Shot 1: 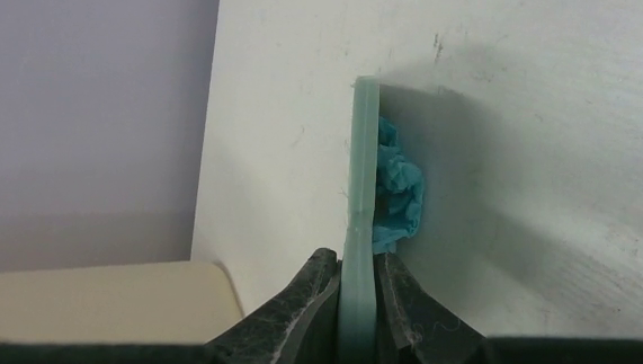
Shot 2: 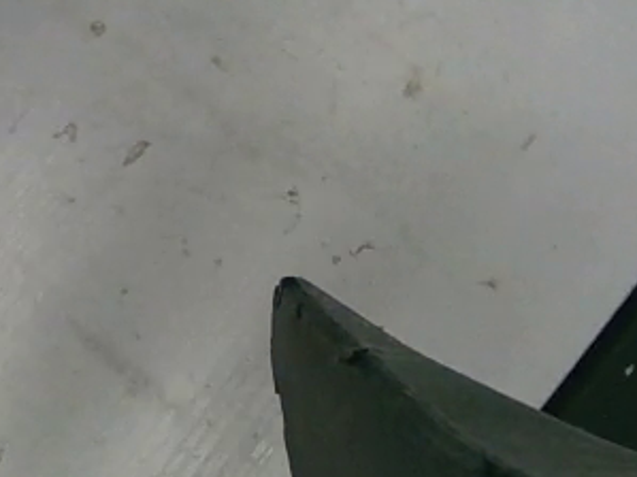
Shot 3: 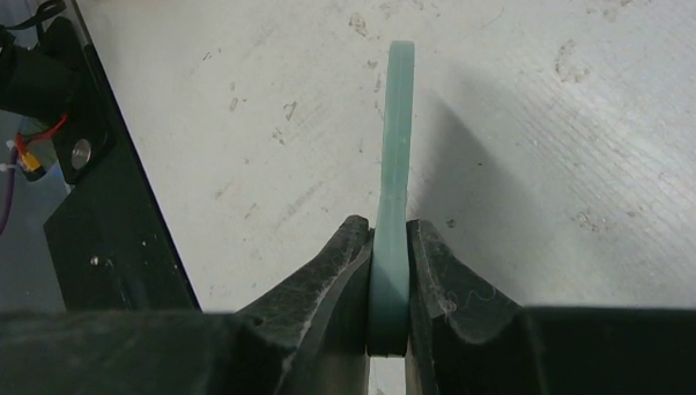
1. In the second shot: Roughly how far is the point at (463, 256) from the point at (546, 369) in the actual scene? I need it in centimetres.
I'd say 4.5 cm.
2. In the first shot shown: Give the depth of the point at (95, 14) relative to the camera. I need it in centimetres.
The depth is 46.6 cm.
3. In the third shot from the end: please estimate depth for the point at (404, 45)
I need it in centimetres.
Around 24.9 cm.
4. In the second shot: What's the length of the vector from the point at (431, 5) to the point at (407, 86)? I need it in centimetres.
Straight line: 2.9 cm.
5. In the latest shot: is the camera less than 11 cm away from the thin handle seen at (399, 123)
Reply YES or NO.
NO
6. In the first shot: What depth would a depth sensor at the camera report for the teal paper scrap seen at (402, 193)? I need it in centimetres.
About 23.2 cm.
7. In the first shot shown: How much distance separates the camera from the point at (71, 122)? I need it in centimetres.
It's roughly 49.6 cm from the lens.
